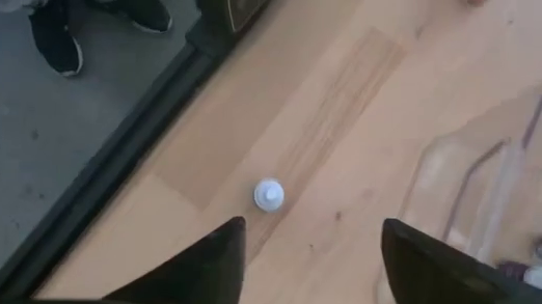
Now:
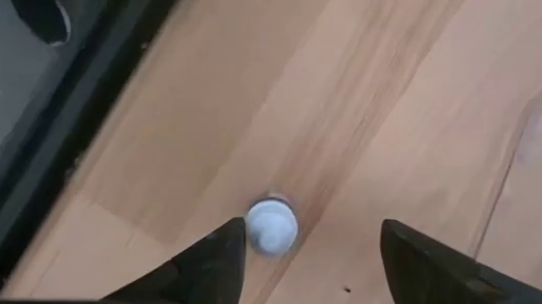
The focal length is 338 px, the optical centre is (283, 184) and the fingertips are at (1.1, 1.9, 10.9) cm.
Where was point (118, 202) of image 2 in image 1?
[172, 181]
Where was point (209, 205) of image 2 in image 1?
[229, 187]
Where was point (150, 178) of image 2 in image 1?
[193, 168]
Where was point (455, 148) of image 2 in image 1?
[380, 165]
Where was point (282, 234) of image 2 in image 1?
[276, 198]
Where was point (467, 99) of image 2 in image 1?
[388, 137]
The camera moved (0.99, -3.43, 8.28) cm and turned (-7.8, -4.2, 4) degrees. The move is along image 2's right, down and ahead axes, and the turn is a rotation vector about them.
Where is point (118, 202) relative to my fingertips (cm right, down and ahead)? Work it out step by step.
In image 1: (172, 181)
Lens distortion: small
With the camera's turn undone = (172, 181) rotated by (7.8, 4.2, -4) degrees = (196, 142)
Parallax in x = 196 - 118 = 78 px
Pixels from centre = 196 - 283 = -87 px
Depth = (focal length × move right - pixels from centre × move ahead) / parallax = (338 × 0.99 - (-87) × 8.28) / 78 = (334.62 - (-720.36)) / 78 = 1054.98 / 78 = 13.5 cm
Right of the camera = (x - centre x) × depth / focal length = (118 - 283) × 13.5 / 338 = -6.6 cm
Down from the camera = (y - centre y) × depth / focal length = (202 - 184) × 13.5 / 338 = 0.7 cm
Offset = (right, down, depth) - fingertips = (-6.6, 0.7, 13.5) - (1.1, 1.9, 10.9) = (-7.7, -1.2, 2.6) cm
Between the fingers? no
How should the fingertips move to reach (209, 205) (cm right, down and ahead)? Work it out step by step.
In image 1: (229, 187)
Lens distortion: small
With the camera's turn undone = (229, 187) rotated by (7.8, 4.2, -4) degrees = (253, 144)
Parallax in y = 144 - 205 = -61 px
Pixels from centre = 144 - 184 = -40 px
Depth = (focal length × move down - pixels from centre × move ahead) / parallax = (338 × (-3.43) - (-40) × 8.28) / (-61) = (-1159.34 - (-331.2)) / (-61) = -828.14 / (-61) = 13.6 cm
Right of the camera = (x - centre x) × depth / focal length = (209 - 283) × 13.6 / 338 = -3.0 cm
Down from the camera = (y - centre y) × depth / focal length = (205 - 184) × 13.6 / 338 = 0.8 cm
Offset = (right, down, depth) - fingertips = (-3.0, 0.8, 13.6) - (1.1, 1.9, 10.9) = (-4.1, -1.1, 2.7) cm
Between the fingers? no
